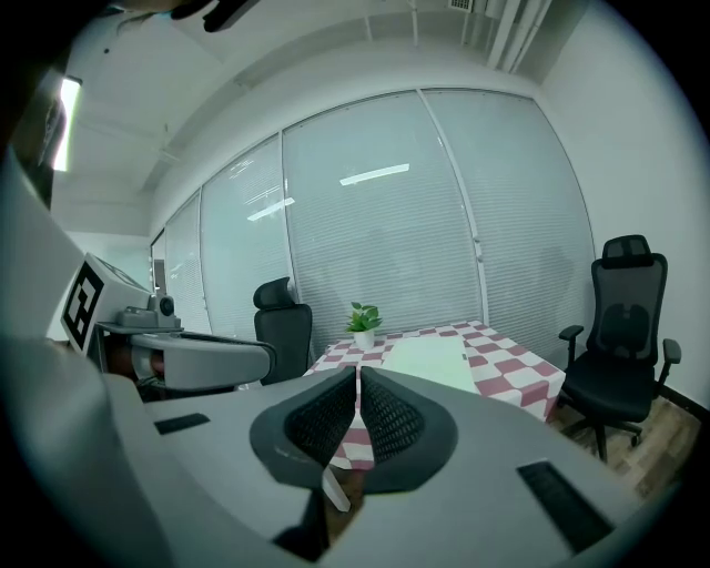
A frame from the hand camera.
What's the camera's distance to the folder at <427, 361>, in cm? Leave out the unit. 43.8
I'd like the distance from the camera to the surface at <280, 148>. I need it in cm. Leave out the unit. 99.3
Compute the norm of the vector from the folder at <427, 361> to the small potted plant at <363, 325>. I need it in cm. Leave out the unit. 37.1
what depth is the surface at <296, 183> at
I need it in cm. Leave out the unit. 100.4
